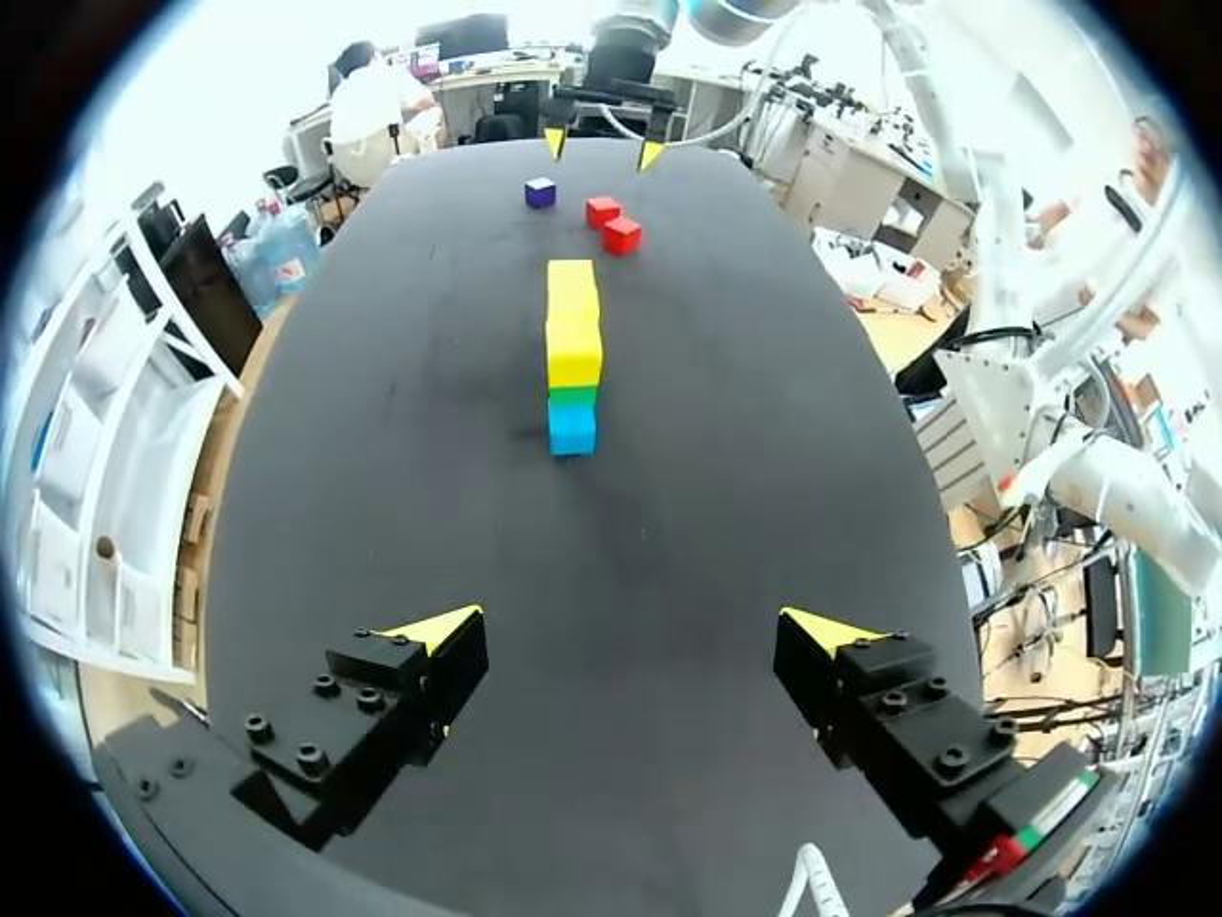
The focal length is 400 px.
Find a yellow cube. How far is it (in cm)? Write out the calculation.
Pixel: (575, 342)
Edge pixels: (573, 319), (573, 386)
Size in the image = 386 − 319 = 67 px
Physical size ≈ 4.0 cm
Depth = focal length × physical size / size in the image = 400 × 4.0 / 67 = 23.9 cm
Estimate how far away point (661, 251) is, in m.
0.413
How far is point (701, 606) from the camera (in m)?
0.250
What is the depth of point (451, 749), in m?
0.187
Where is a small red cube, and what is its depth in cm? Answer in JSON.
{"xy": [621, 234], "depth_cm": 37.7}
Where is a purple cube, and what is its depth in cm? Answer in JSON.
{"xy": [541, 190], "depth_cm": 41.3}
